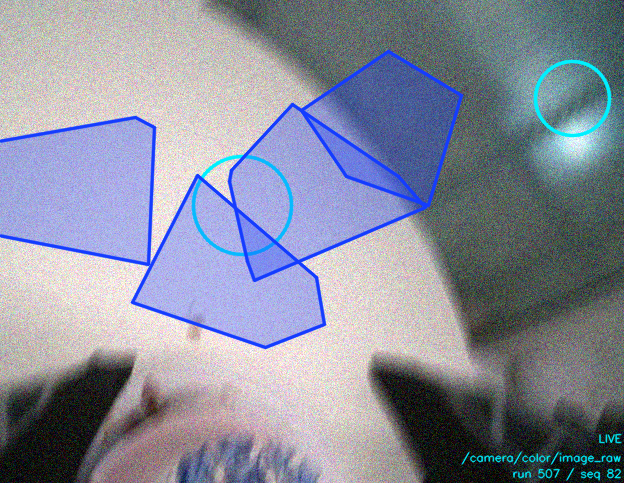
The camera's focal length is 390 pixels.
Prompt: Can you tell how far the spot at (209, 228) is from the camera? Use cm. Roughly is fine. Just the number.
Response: 36

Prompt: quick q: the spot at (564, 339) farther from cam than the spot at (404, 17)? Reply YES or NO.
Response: YES

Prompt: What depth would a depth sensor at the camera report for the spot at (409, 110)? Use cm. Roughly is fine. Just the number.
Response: 94

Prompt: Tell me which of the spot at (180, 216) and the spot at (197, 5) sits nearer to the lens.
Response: spot at (180, 216)

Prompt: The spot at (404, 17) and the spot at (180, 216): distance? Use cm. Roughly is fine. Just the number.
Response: 68

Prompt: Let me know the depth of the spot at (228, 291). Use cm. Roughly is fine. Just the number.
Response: 34

